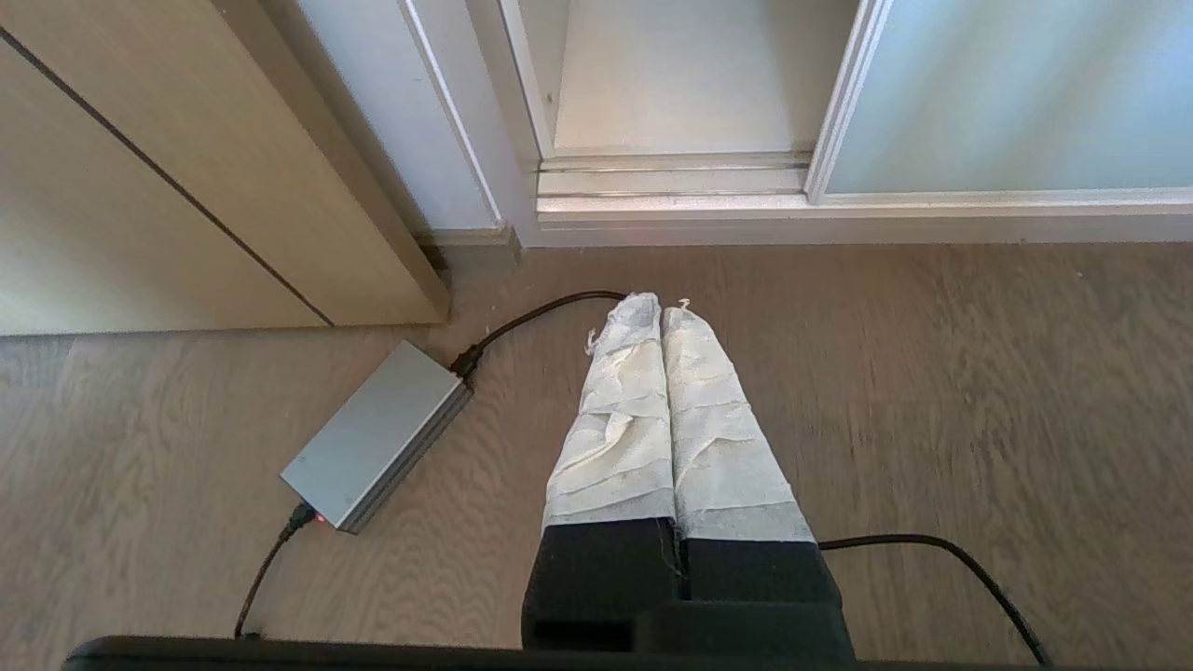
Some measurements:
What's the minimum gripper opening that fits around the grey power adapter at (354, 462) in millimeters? In reality, the grey power adapter at (354, 462) is 107 mm wide.
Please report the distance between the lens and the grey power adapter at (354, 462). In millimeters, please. The depth of the grey power adapter at (354, 462) is 677 mm.
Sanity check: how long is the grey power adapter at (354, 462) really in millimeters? Based on the photo, the length of the grey power adapter at (354, 462) is estimated at 204 mm.
